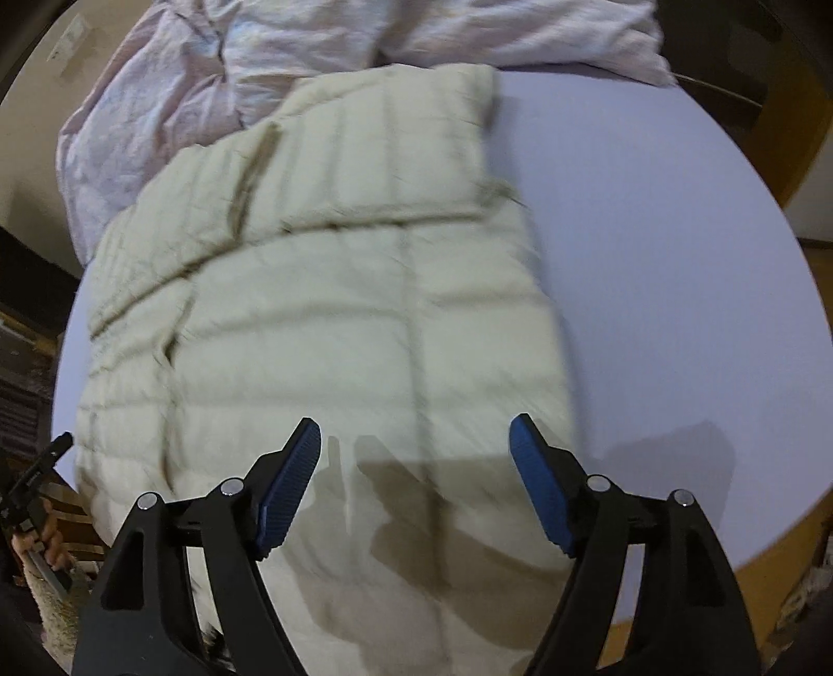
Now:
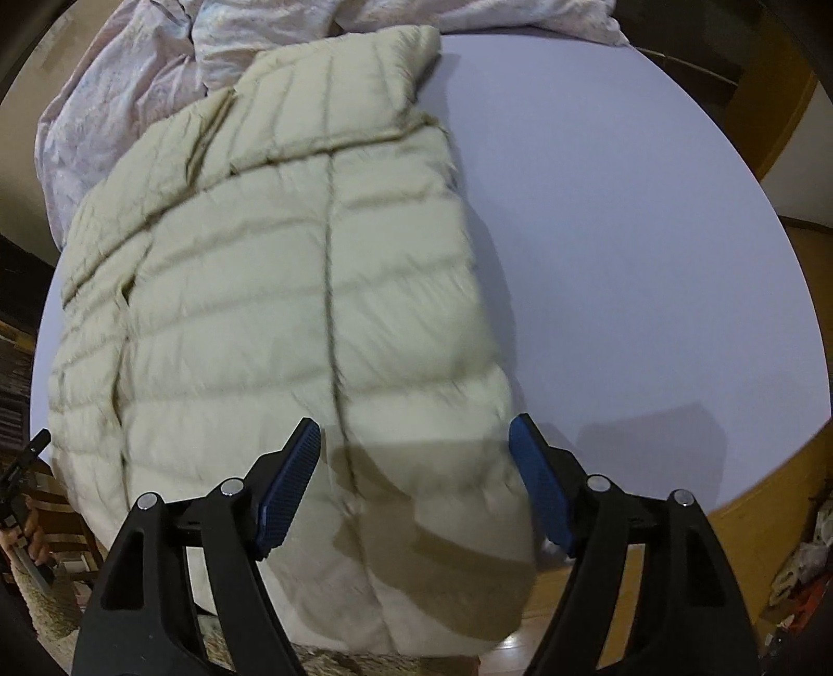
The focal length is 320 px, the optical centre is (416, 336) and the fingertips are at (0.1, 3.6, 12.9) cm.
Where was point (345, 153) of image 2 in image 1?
[421, 227]
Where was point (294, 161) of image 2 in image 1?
[359, 228]
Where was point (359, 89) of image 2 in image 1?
[428, 147]
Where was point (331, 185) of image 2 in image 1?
[408, 267]
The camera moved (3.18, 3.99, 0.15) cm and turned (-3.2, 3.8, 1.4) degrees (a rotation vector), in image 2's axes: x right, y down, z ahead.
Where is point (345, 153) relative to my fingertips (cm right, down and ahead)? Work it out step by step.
Match in image 1: (421, 227)
Lens distortion: too large to triangulate
Depth by eye ≈ 17.1 cm
Right of the camera ≈ -4.3 cm
Down from the camera ≈ -11.4 cm
From the fingertips = (right, down, depth) - fingertips = (-4.3, -11.4, 17.1) - (0.1, 3.6, 12.9) = (-4.4, -15.0, 4.2) cm
If I closed now, would that point be between the fingertips? no
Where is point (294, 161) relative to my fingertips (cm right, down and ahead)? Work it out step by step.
Match in image 1: (359, 228)
Lens distortion: too large to triangulate
Depth by eye ≈ 17.8 cm
Right of the camera ≈ -8.1 cm
Down from the camera ≈ -11.6 cm
From the fingertips = (right, down, depth) - fingertips = (-8.1, -11.6, 17.8) - (0.1, 3.6, 12.9) = (-8.2, -15.2, 4.9) cm
If I closed now, would that point be between the fingertips? no
